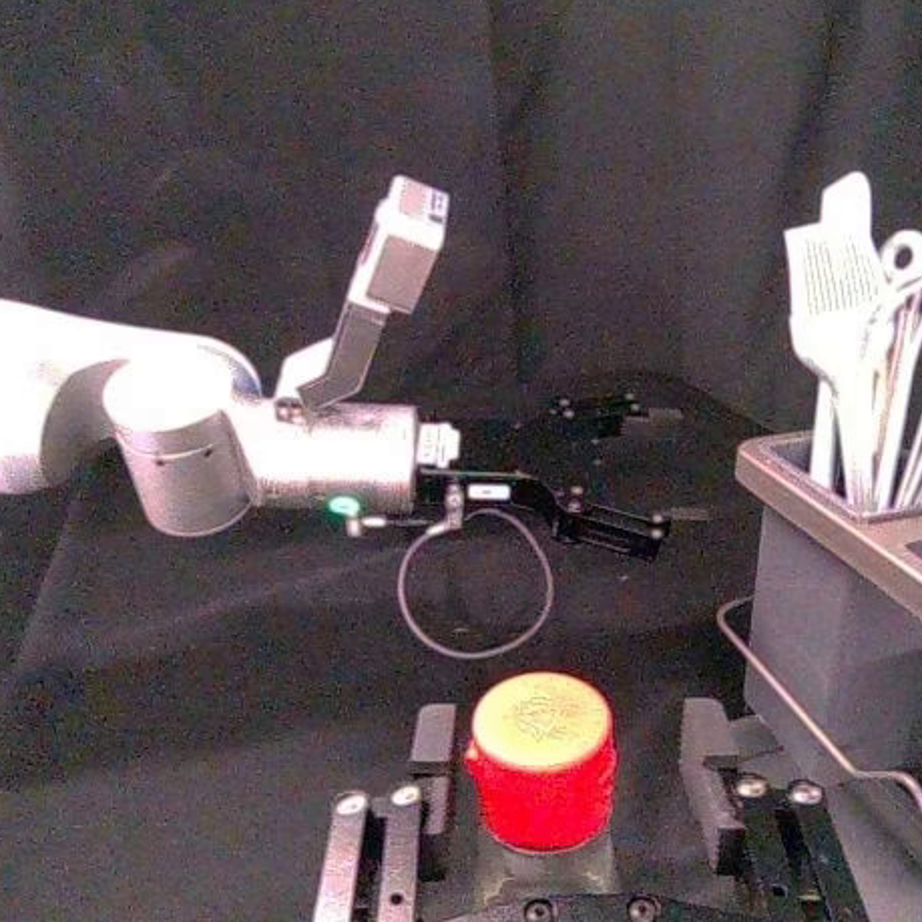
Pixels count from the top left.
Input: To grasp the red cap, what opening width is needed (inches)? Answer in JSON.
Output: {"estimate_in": 1.2}
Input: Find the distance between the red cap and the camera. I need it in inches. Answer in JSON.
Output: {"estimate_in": 6.1}
